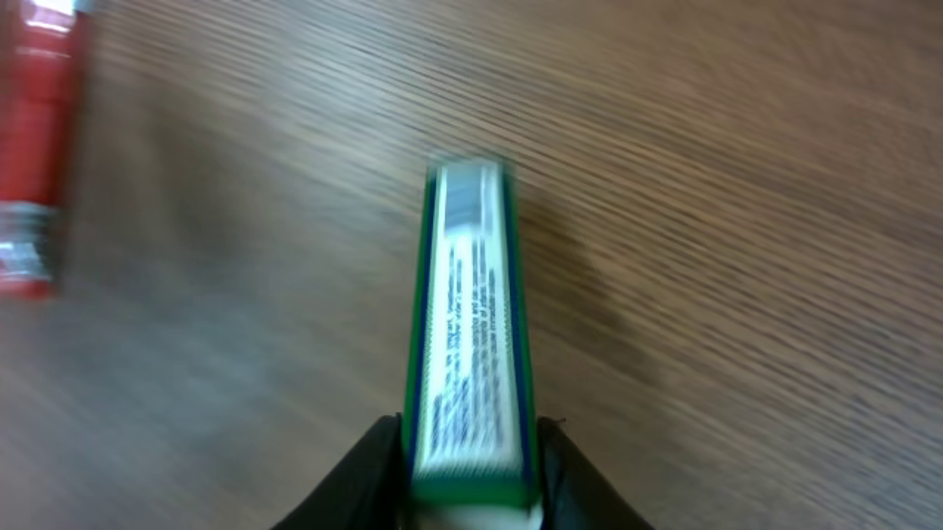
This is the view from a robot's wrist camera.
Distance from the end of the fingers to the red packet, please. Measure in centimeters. 23.8 centimeters.
